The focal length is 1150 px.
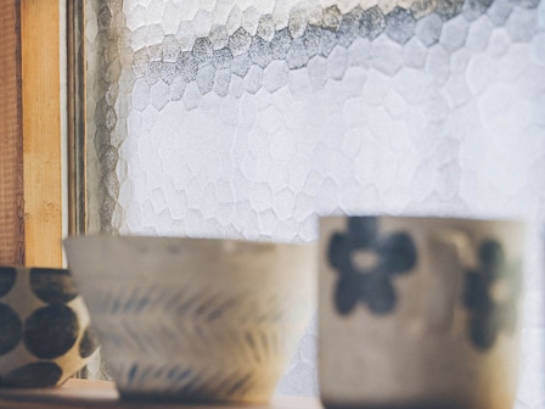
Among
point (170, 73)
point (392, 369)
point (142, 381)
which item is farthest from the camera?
point (170, 73)

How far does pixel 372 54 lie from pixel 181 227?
281mm

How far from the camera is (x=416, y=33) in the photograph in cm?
98

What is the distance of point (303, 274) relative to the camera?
769 mm

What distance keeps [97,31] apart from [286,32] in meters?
0.28

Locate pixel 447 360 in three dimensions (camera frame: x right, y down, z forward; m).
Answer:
(0.09, 0.08, 0.64)

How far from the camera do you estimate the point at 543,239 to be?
0.88m

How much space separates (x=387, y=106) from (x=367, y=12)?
9cm

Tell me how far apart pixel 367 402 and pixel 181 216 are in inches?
21.5

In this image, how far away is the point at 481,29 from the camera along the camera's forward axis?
940 mm

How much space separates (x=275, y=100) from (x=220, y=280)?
39 centimetres

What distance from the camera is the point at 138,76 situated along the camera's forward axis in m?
1.22

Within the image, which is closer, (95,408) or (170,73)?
(95,408)

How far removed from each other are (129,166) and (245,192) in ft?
0.58

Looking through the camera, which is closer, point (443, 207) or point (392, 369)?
point (392, 369)

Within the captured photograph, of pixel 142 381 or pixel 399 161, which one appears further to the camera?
pixel 399 161

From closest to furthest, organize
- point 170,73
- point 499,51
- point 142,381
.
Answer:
1. point 142,381
2. point 499,51
3. point 170,73

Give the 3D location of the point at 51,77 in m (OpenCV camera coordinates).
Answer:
(-0.23, -0.13, 1.18)

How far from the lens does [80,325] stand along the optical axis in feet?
2.94

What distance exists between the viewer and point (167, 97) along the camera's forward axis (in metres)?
1.19

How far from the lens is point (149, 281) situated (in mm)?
729

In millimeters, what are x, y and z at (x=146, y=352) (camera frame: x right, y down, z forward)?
(-82, 97, 752)

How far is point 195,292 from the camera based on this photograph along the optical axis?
73cm
